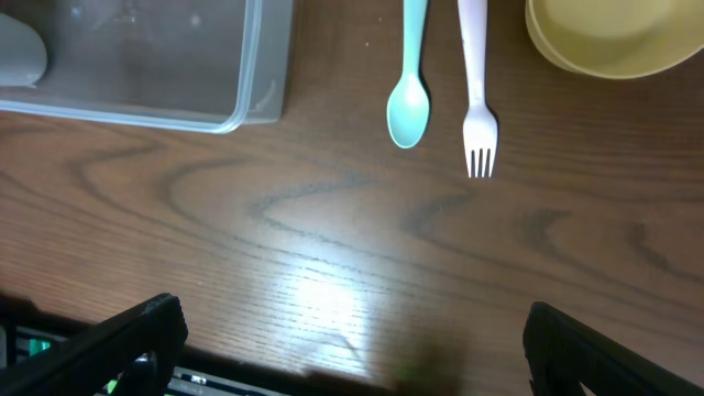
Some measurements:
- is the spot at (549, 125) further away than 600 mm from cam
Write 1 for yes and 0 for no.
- 0
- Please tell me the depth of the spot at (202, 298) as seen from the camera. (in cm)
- 34.9 cm
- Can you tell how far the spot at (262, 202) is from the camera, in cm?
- 32.3 cm
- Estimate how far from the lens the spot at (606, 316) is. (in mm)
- 291 mm
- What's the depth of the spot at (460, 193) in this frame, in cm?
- 29.4 cm
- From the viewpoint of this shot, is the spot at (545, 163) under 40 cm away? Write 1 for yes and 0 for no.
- 1
